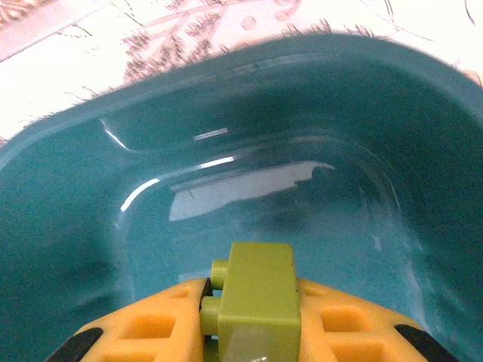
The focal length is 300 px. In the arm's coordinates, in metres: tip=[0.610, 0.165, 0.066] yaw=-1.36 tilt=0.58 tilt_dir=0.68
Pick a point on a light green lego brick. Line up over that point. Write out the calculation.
Light green lego brick: at (259, 316)
Where the gripper would land: (247, 292)
Offset right in the image: about 0.011 m
Offset up in the image: about 0.003 m
Image right, in the arm's axes = (cos(yaw), sin(yaw)) = (cos(-1.36), sin(-1.36)) = (0.209, -0.978)
Image up, in the arm's axes = (-sin(yaw), cos(yaw)) = (0.978, 0.209)
Move = offset right * image right + offset up * image up = 0.011 * (0.209, -0.978) + 0.003 * (0.978, 0.209) = (0.005, -0.010) m
New position = tip + move = (0.610, 0.165) + (0.005, -0.010) = (0.615, 0.155) m
Distance to move = sqrt(0.005^2 + (-0.010)^2) = 0.011 m
Lined up already (within 0.02 m)? 0.011 < 0.02, so yes
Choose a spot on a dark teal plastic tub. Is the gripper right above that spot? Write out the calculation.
Dark teal plastic tub: at (334, 146)
Where the gripper would land: (247, 292)
Offset right in the image: about 0.029 m
Offset up in the image: about 0.051 m
Image right, in the arm's axes = (cos(yaw), sin(yaw)) = (cos(-1.36), sin(-1.36)) = (0.209, -0.978)
Image up, in the arm's axes = (-sin(yaw), cos(yaw)) = (0.978, 0.209)
Move = offset right * image right + offset up * image up = 0.029 * (0.209, -0.978) + 0.051 * (0.978, 0.209) = (0.056, -0.018) m
New position = tip + move = (0.610, 0.165) + (0.056, -0.018) = (0.666, 0.147) m
Distance to move = sqrt(0.056^2 + (-0.018)^2) = 0.059 m
Lined up (within 0.02 m)? 0.059 >= 0.02, so no
